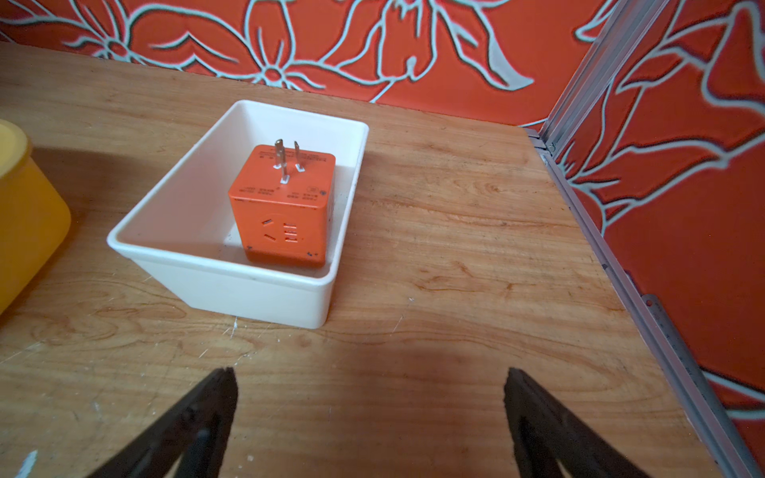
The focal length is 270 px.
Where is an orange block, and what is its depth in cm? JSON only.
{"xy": [283, 214], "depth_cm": 16.8}
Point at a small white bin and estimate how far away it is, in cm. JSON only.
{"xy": [179, 234], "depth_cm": 16.4}
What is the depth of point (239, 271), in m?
0.125
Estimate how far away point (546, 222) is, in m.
0.292
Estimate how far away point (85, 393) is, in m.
0.145
